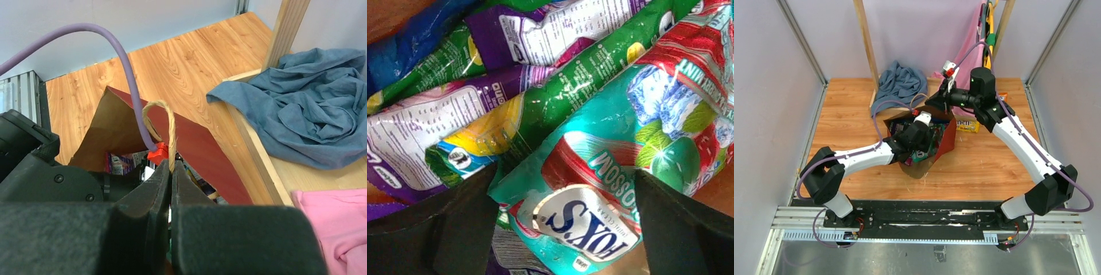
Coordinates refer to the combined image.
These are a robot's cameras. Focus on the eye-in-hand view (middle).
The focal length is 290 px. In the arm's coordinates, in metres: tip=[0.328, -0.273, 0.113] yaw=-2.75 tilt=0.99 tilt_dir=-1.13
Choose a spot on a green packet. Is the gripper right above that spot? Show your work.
Green packet: at (602, 70)
Going straight down, the gripper lands at: (568, 174)
Gap right in the picture ≈ 0.016 m
Gap up in the picture ≈ 0.050 m
Picture right, in the arm's axes = (cos(yaw), sin(yaw)) = (cos(-2.75), sin(-2.75)) = (-0.924, -0.382)
Picture up, in the arm's axes = (-sin(yaw), cos(yaw)) = (0.382, -0.924)
Move = gap right × picture right + gap up × picture up = 0.016 × (-0.924, -0.382) + 0.050 × (0.382, -0.924) = (0.004, -0.052) m
Goal = tip + move = (0.328, -0.273) + (0.004, -0.052) = (0.332, -0.325) m
Distance to move = √(0.004² + (-0.052)²) = 0.052 m
Lined up (within 0.02 m)? 0.052 ≥ 0.02, so no
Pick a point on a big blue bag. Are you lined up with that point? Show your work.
Big blue bag: at (396, 52)
Going straight down, the gripper lands at: (568, 174)
Gap right in the picture ≈ -0.091 m
Gap up in the picture ≈ 0.062 m
Picture right, in the arm's axes = (cos(yaw), sin(yaw)) = (cos(-2.75), sin(-2.75)) = (-0.924, -0.382)
Picture up, in the arm's axes = (-sin(yaw), cos(yaw)) = (0.382, -0.924)
Move = gap right × picture right + gap up × picture up = -0.091 × (-0.924, -0.382) + 0.062 × (0.382, -0.924) = (0.108, -0.023) m
Goal = tip + move = (0.328, -0.273) + (0.108, -0.023) = (0.436, -0.296) m
Distance to move = √(0.108² + (-0.023)²) = 0.110 m
Lined up (within 0.02 m)? 0.110 ≥ 0.02, so no
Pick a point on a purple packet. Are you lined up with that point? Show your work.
Purple packet: at (411, 133)
Going straight down, the gripper lands at: (568, 174)
Gap right in the picture ≈ -0.083 m
Gap up in the picture ≈ 0.020 m
Picture right, in the arm's axes = (cos(yaw), sin(yaw)) = (cos(-2.75), sin(-2.75)) = (-0.924, -0.382)
Picture up, in the arm's axes = (-sin(yaw), cos(yaw)) = (0.382, -0.924)
Move = gap right × picture right + gap up × picture up = -0.083 × (-0.924, -0.382) + 0.020 × (0.382, -0.924) = (0.084, 0.013) m
Goal = tip + move = (0.328, -0.273) + (0.084, 0.013) = (0.412, -0.260) m
Distance to move = √(0.084² + 0.013²) = 0.085 m
Lined up (within 0.02 m)? 0.085 ≥ 0.02, so no
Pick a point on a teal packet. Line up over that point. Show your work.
Teal packet: at (653, 129)
Going straight down, the gripper lands at: (568, 174)
Gap right in the picture ≈ 0.041 m
Gap up in the picture ≈ 0.022 m
Picture right, in the arm's axes = (cos(yaw), sin(yaw)) = (cos(-2.75), sin(-2.75)) = (-0.924, -0.382)
Picture up, in the arm's axes = (-sin(yaw), cos(yaw)) = (0.382, -0.924)
Move = gap right × picture right + gap up × picture up = 0.041 × (-0.924, -0.382) + 0.022 × (0.382, -0.924) = (-0.029, -0.036) m
Goal = tip + move = (0.328, -0.273) + (-0.029, -0.036) = (0.299, -0.309) m
Distance to move = √((-0.029)² + (-0.036)²) = 0.046 m
Lined up before moving (within 0.02 m)? 0.046 ≥ 0.02, so no
